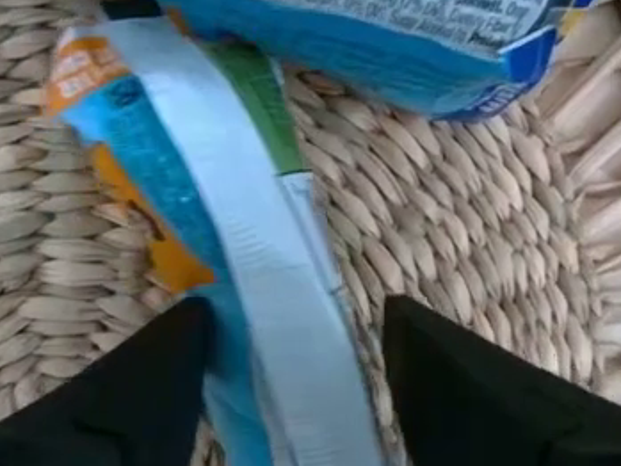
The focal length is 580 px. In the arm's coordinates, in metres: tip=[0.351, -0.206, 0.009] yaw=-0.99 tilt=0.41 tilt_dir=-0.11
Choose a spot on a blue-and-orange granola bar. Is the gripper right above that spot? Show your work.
Blue-and-orange granola bar: pixel (205, 203)
Where the gripper would land: (300, 323)
Error right in the picture ≈ -0.020 m
Error up in the picture ≈ 0.023 m
Picture right, in the arm's axes = (cos(yaw), sin(yaw)) = (cos(-0.99), sin(-0.99)) = (0.549, -0.836)
Picture up, in the arm's axes = (-sin(yaw), cos(yaw)) = (0.836, 0.549)
Move = error right * picture right + error up * picture up = -0.020 * (0.549, -0.836) + 0.023 * (0.836, 0.549) = (0.008, 0.029) m
Target = tip + move = (0.351, -0.206) + (0.008, 0.029) = (0.359, -0.177) m
Length of the move = sqrt(0.008^2 + 0.029^2) = 0.030 m
Lined up (within 0.02 m)? 0.030 >= 0.02, so no
